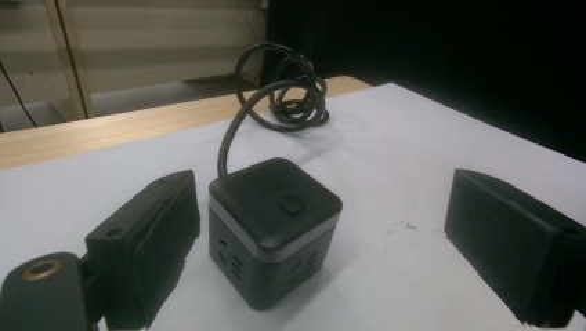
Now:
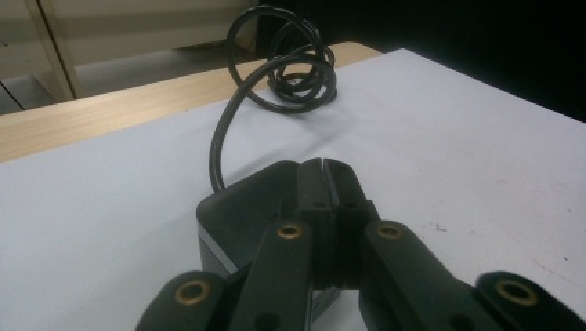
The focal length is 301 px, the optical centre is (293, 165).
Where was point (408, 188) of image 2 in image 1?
[385, 194]
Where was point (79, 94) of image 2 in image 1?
[92, 116]
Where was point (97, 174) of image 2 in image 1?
[123, 172]
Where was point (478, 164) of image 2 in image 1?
[450, 178]
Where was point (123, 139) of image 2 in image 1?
[144, 147]
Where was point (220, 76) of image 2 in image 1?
[227, 101]
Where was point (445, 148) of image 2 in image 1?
[421, 164]
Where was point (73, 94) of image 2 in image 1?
[87, 116]
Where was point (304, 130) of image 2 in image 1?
[298, 145]
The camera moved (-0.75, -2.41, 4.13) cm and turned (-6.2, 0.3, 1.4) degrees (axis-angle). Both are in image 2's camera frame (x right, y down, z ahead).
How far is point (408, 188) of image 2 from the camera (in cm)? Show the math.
Match in image 1: (385, 194)
Lens distortion: small
With the camera's turn undone = (385, 194) rotated by (6.2, -0.3, -1.4) degrees = (383, 159)
Disparity in y = 159 - 188 = -29 px
Pixels from centre = 159 - 165 = -6 px
Depth = (focal length × move down - pixels from centre × move ahead) / disparity = (301 × (-2.41) - (-6) × 4.13) / (-29) = (-725.41 - (-24.78)) / (-29) = -700.63 / (-29) = 24.2 cm
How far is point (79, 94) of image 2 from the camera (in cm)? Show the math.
Match in image 1: (92, 116)
Lens distortion: small
With the camera's turn undone = (92, 116) rotated by (6.2, -0.3, -1.4) degrees = (83, 87)
Disparity in y = 87 - 94 = -7 px, too small to triangulate
Depth by eye ≈ 122.7 cm
